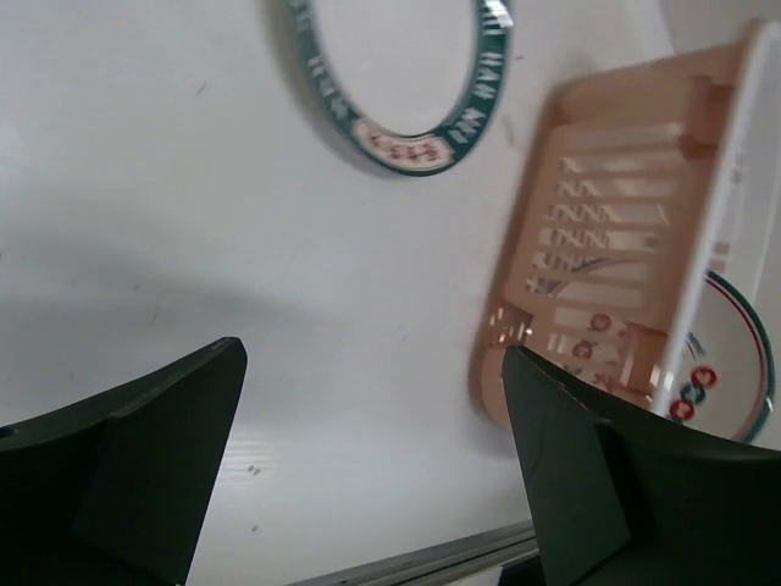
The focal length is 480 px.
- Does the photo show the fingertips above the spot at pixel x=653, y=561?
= yes
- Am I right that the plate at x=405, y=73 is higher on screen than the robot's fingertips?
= yes
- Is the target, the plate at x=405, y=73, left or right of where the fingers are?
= right
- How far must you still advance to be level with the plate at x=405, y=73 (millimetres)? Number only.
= 223
